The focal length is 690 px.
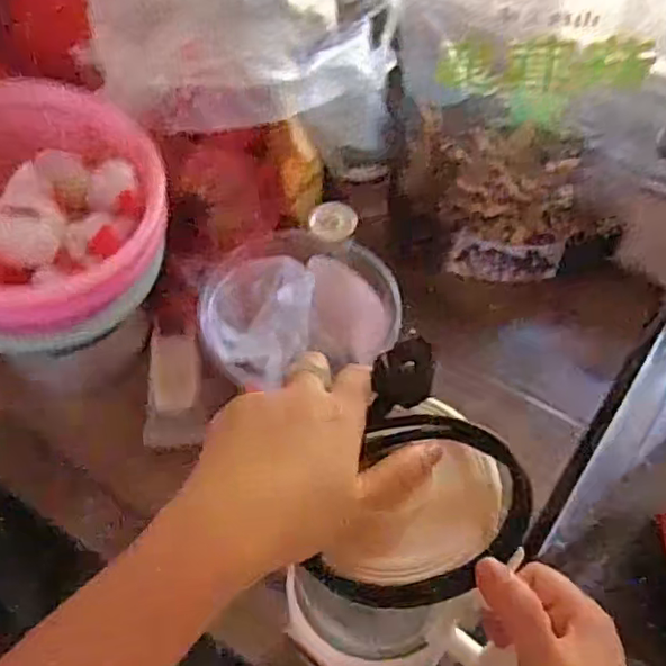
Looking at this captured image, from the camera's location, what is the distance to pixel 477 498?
14.08 inches

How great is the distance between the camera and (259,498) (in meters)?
0.30

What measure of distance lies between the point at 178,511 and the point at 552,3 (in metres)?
0.97

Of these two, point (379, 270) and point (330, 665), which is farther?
point (379, 270)

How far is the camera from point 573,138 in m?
0.89

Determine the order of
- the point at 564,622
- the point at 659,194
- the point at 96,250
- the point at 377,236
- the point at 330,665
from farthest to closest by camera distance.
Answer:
the point at 377,236, the point at 659,194, the point at 96,250, the point at 330,665, the point at 564,622

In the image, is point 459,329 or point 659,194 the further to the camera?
point 459,329

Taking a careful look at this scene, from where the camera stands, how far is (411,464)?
1.130ft

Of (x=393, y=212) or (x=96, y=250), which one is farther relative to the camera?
(x=393, y=212)

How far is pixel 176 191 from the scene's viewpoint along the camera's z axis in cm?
80.6

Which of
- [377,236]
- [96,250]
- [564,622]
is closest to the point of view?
[564,622]

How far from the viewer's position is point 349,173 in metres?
0.98

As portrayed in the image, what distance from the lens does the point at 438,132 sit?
2.935 ft

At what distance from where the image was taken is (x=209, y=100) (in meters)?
0.73

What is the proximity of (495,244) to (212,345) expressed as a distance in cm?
41.3

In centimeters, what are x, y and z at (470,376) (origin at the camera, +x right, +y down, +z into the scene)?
(19.8, 7.1, 103.3)

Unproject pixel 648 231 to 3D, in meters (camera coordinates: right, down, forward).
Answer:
(0.384, -0.114, 0.928)

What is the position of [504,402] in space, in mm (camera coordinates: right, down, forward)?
(247, 108, 1026)

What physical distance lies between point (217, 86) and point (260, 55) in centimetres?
5.6

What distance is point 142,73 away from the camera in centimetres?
73.2

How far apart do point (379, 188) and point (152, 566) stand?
77.8 cm

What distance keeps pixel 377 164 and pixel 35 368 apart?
51.2cm

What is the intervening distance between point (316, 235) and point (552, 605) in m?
0.54
